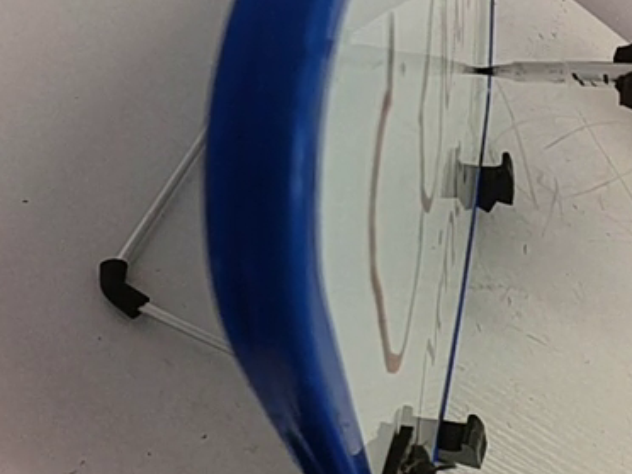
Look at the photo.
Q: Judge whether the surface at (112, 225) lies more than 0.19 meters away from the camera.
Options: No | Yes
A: Yes
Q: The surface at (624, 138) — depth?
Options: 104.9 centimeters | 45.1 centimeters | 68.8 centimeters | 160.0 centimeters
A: 45.1 centimeters
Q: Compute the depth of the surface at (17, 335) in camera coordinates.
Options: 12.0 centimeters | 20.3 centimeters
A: 20.3 centimeters
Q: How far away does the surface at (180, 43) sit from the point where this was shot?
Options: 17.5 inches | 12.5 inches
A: 12.5 inches
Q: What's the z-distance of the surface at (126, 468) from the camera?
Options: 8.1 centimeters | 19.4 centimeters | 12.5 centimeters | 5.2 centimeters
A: 19.4 centimeters
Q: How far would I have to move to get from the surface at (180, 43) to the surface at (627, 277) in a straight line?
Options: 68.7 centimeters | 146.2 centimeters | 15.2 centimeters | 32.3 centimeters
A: 32.3 centimeters
